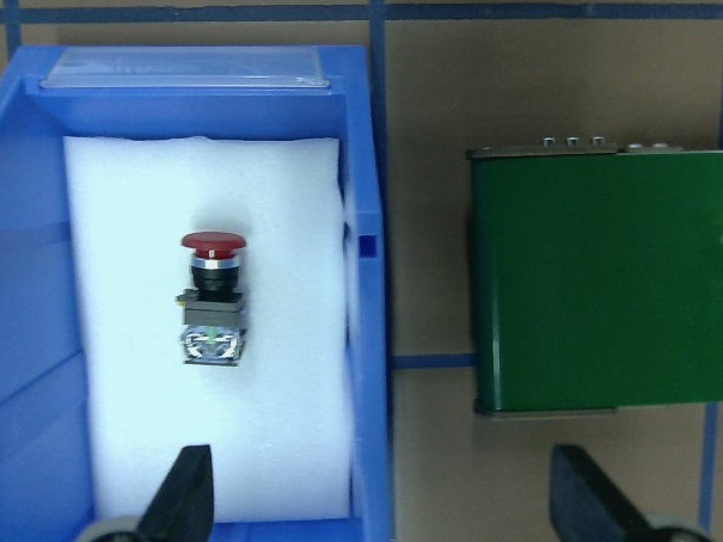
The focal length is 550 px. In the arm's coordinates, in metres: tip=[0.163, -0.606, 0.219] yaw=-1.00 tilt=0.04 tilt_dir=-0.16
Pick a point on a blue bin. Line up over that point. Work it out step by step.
Blue bin: at (23, 381)
Where the gripper would land: (366, 366)
Error right in the picture ≈ -0.184 m
Error up in the picture ≈ -0.016 m
Picture right, in the arm's axes = (cos(yaw), sin(yaw)) = (cos(-1.00), sin(-1.00)) = (0.540, -0.841)
Picture up, in the arm's axes = (-sin(yaw), cos(yaw)) = (0.841, 0.540)
Move = error right × picture right + error up × picture up = -0.184 × (0.540, -0.841) + (-0.016) × (0.841, 0.540) = (-0.113, 0.146) m
Goal = tip + move = (0.163, -0.606) + (-0.113, 0.146) = (0.050, -0.460) m
Distance to move = √((-0.113)² + 0.146²) = 0.185 m
Lined up to begin with (within 0.02 m)? 0.185 ≥ 0.02, so no
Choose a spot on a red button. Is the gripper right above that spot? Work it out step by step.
Red button: at (209, 244)
Where the gripper would land: (366, 366)
Error right in the picture ≈ -0.086 m
Error up in the picture ≈ 0.054 m
Picture right, in the arm's axes = (cos(yaw), sin(yaw)) = (cos(-1.00), sin(-1.00)) = (0.540, -0.841)
Picture up, in the arm's axes = (-sin(yaw), cos(yaw)) = (0.841, 0.540)
Move = error right × picture right + error up × picture up = -0.086 × (0.540, -0.841) + 0.054 × (0.841, 0.540) = (-0.001, 0.101) m
Goal = tip + move = (0.163, -0.606) + (-0.001, 0.101) = (0.162, -0.505) m
Distance to move = √((-0.001)² + 0.101²) = 0.101 m
Lined up (within 0.02 m)? 0.101 ≥ 0.02, so no
